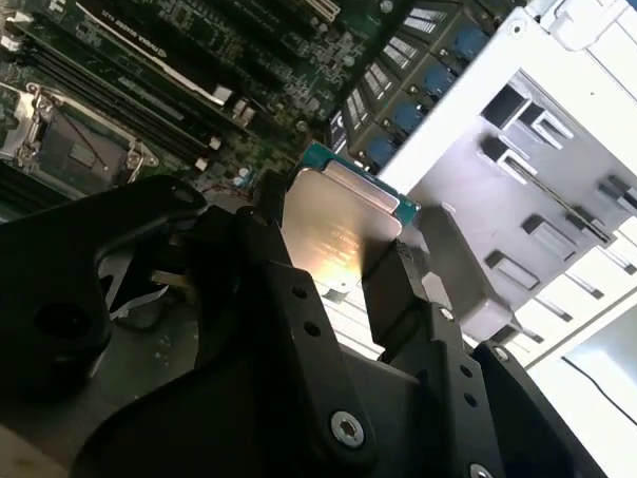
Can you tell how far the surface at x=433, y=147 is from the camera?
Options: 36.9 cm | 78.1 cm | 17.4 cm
17.4 cm
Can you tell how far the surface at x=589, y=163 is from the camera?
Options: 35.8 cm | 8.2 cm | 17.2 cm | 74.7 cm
35.8 cm
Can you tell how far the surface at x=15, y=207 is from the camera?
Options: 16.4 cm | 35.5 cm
35.5 cm
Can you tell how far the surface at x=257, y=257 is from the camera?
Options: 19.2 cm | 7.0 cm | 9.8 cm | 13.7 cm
9.8 cm
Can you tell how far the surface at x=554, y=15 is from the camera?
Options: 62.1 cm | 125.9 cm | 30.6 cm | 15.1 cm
15.1 cm
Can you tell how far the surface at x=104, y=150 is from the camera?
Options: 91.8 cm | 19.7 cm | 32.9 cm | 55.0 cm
32.9 cm
